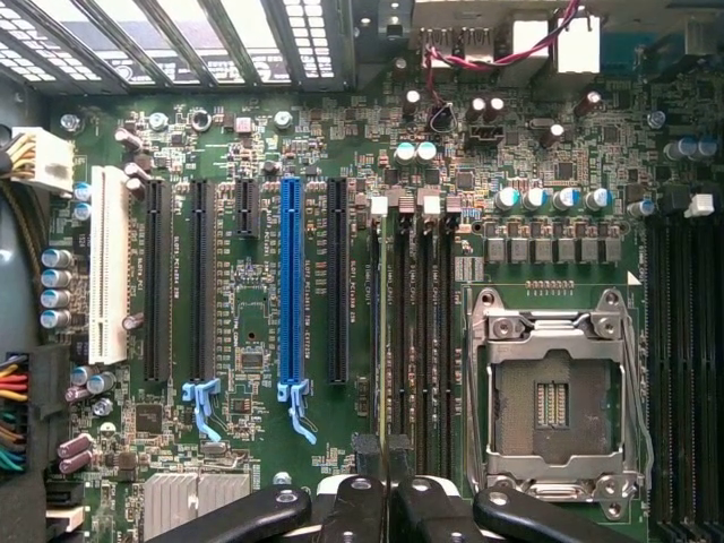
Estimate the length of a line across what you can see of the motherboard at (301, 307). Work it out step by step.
True size ≈ 27.1 cm
Edges: (61, 308), (649, 307)
Size in the image = √((649 − 61)² + (308 − 307)²) = 588 px
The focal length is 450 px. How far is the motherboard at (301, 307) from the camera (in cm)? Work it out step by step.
Depth = focal length × true size / size in the image = 450 × 27.1 / 588 = 20.7 cm
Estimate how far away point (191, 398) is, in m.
0.189
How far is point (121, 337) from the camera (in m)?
0.199
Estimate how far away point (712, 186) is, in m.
0.201
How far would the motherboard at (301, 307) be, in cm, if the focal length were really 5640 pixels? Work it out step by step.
Depth = focal length × true size / size in the image = 5640 × 27.1 / 588 = 259.9 cm
